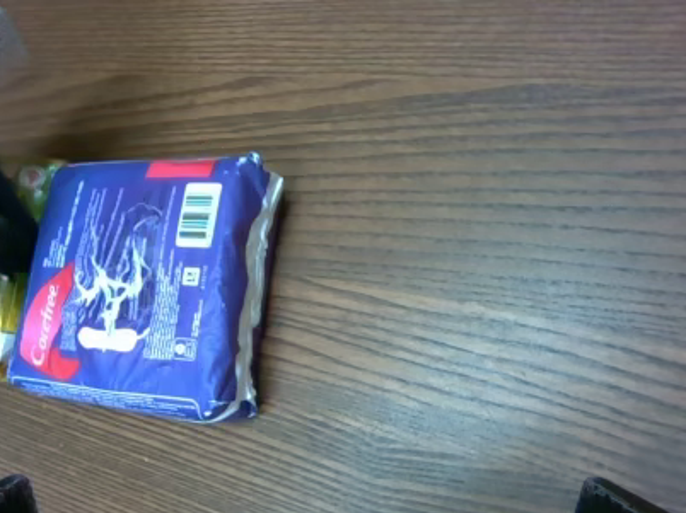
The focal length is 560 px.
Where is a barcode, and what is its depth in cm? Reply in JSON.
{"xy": [202, 193], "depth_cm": 26.7}
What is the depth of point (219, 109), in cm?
34.6
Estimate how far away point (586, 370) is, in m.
0.25
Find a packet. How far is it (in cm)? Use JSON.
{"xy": [154, 254], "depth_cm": 26.5}
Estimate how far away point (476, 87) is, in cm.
29.5
